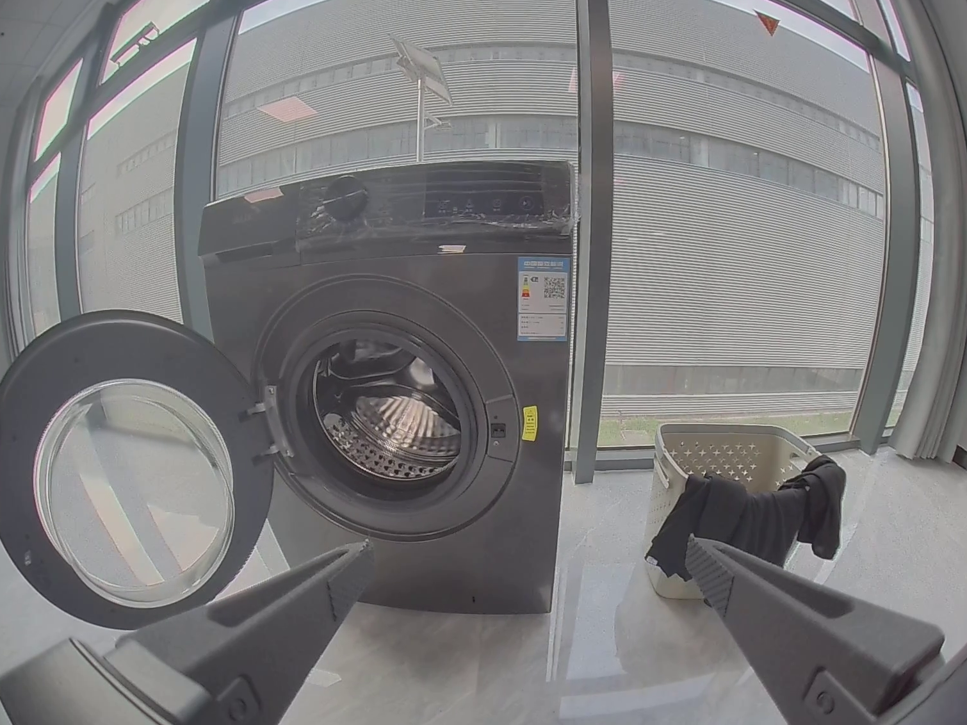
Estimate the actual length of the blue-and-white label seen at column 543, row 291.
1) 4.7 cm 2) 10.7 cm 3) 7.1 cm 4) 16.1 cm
2
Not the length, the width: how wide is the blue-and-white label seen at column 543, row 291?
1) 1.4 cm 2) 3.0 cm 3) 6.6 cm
3
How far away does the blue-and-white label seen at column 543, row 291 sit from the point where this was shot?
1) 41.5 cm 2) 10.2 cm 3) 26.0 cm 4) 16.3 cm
1
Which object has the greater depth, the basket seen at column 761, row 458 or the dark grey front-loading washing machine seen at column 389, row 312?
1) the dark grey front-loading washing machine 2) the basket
2
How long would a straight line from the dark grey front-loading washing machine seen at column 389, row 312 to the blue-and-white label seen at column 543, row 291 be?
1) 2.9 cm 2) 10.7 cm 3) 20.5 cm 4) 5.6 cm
3
